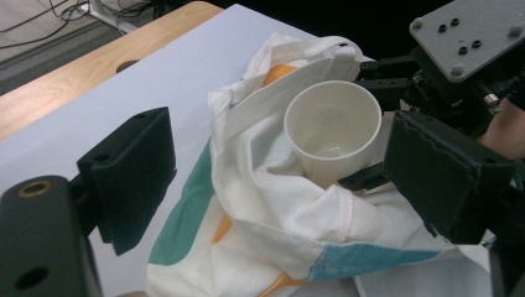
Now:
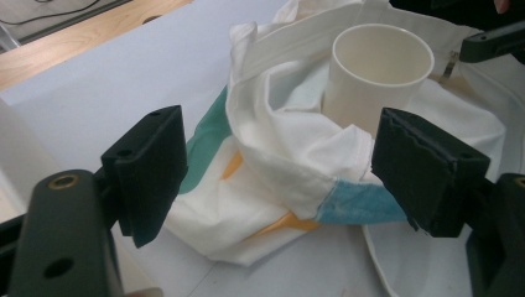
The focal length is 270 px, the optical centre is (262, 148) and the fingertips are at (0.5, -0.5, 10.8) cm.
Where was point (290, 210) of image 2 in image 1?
[283, 272]
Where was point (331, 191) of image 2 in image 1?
[320, 255]
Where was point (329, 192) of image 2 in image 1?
[319, 256]
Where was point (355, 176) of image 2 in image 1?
[342, 236]
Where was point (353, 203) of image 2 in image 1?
[342, 262]
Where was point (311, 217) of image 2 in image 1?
[304, 277]
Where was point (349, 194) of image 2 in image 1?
[338, 256]
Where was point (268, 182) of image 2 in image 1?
[259, 246]
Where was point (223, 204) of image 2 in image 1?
[218, 272]
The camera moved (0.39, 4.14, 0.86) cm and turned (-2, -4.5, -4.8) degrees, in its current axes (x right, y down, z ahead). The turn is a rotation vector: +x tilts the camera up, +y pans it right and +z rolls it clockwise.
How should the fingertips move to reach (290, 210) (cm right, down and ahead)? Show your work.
In image 1: (283, 272)
Lens distortion: small
Corrected for the turn = (283, 272) rotated by (2, 4.5, 4.8) degrees = (294, 264)
Disparity in y = 264 - 210 = 54 px
Pixels from centre = 264 - 148 = 116 px
Depth = (focal length · move down - pixels from centre · move ahead) / disparity = (270 · 4.14 - 116 · 0.86) / 54 = (1117.8 - 99.76) / 54 = 1018.04 / 54 = 18.9 cm
Right of the camera = (x - centre x) · depth / focal length = (290 - 262) · 18.9 / 270 = 2.0 cm
Down from the camera = (y - centre y) · depth / focal length = (210 - 148) · 18.9 / 270 = 4.3 cm
From the fingertips = (right, down, depth) - fingertips = (2.0, 4.3, 18.9) - (0.5, -0.5, 10.8) = (1.5, 4.8, 8.1) cm
Is that point where the fingertips would close? no
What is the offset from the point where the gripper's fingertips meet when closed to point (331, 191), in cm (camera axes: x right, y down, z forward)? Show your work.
In image 1: (320, 255)
Lens distortion: small
Corrected for the turn = (320, 255) rotated by (2, 4.5, 4.8) degrees = (333, 251)
Disparity in y = 251 - 191 = 60 px
Pixels from centre = 251 - 148 = 103 px
Depth = (focal length · move down - pixels from centre · move ahead) / disparity = (270 · 4.14 - 103 · 0.86) / 60 = (1117.8 - 88.58) / 60 = 1029.22 / 60 = 17.2 cm
Right of the camera = (x - centre x) · depth / focal length = (331 - 262) · 17.2 / 270 = 4.4 cm
Down from the camera = (y - centre y) · depth / focal length = (191 - 148) · 17.2 / 270 = 2.7 cm
From the fingertips = (right, down, depth) - fingertips = (4.4, 2.7, 17.2) - (0.5, -0.5, 10.8) = (3.9, 3.2, 6.4) cm
Is that point where the fingertips would close? no
